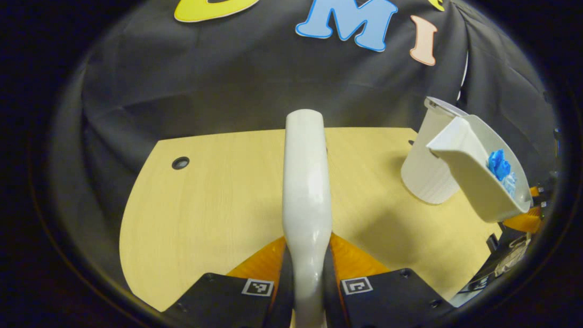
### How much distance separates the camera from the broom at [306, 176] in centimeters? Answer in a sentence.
The broom at [306, 176] is at a depth of 12.3 cm.

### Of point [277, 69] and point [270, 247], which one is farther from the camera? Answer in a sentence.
Of point [270, 247] and point [277, 69], the one sitting further away is point [277, 69].

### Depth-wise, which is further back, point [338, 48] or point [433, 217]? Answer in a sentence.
Looking at point [338, 48] and point [433, 217], the one further back is point [338, 48].

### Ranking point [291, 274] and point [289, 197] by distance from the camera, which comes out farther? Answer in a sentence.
Of the pair point [291, 274] and point [289, 197], the one farther out is point [289, 197].

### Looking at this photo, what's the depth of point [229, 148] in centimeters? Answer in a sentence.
The camera's distance to point [229, 148] comes out to 43.4 cm.

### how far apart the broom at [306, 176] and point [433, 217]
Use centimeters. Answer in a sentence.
Measured point to point, the broom at [306, 176] and point [433, 217] are 37.5 cm apart.

